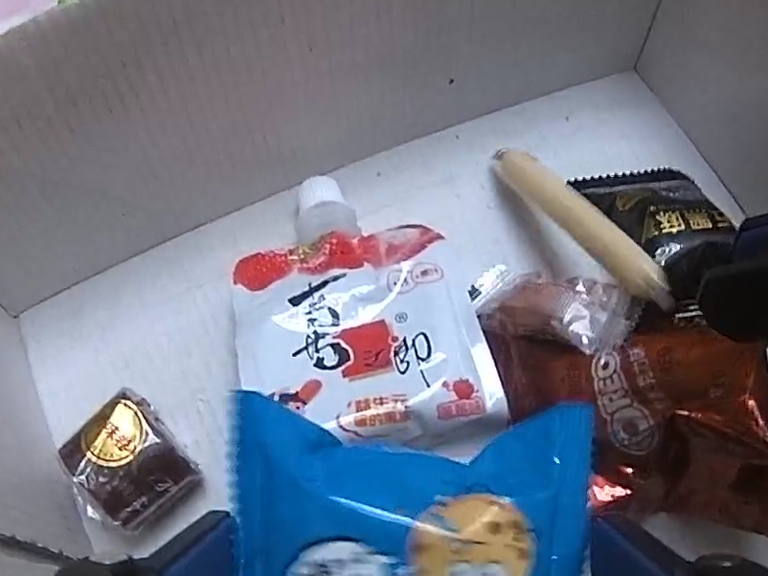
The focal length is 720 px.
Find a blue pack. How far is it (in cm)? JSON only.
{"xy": [373, 554], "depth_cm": 13.7}
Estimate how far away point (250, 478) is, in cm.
14.3
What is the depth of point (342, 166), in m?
0.257
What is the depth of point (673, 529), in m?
0.215
